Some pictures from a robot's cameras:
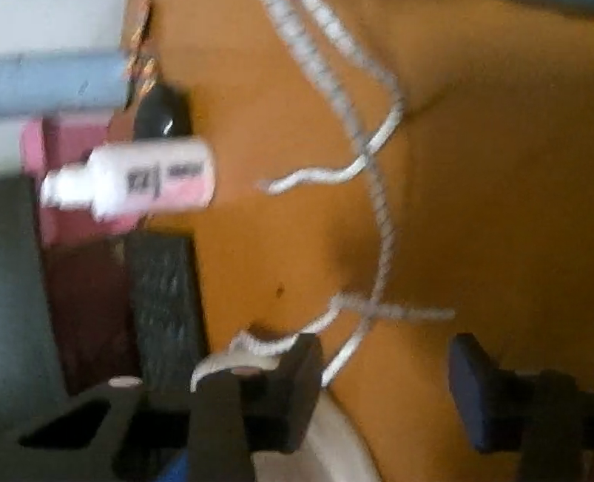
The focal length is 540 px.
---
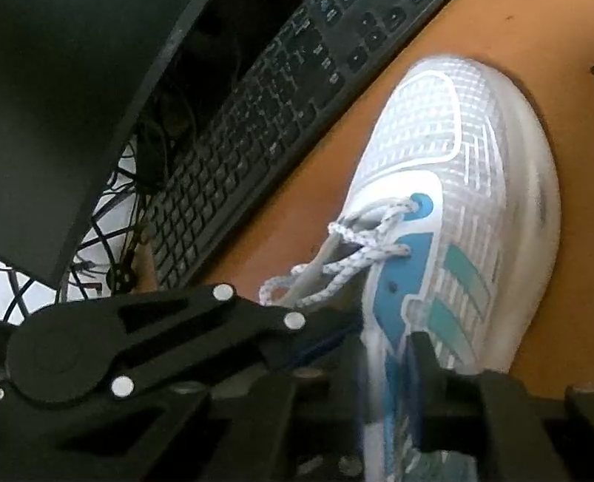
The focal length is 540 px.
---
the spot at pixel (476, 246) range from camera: 7.4 in
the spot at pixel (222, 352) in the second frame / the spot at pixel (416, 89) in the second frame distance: 5.6 in
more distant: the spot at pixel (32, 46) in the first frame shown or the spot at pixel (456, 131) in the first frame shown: the spot at pixel (32, 46) in the first frame shown
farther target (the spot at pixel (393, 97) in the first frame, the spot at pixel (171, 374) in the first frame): the spot at pixel (171, 374) in the first frame
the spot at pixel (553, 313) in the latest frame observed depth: 8.2 in
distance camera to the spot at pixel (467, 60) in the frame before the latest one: 6.4 in
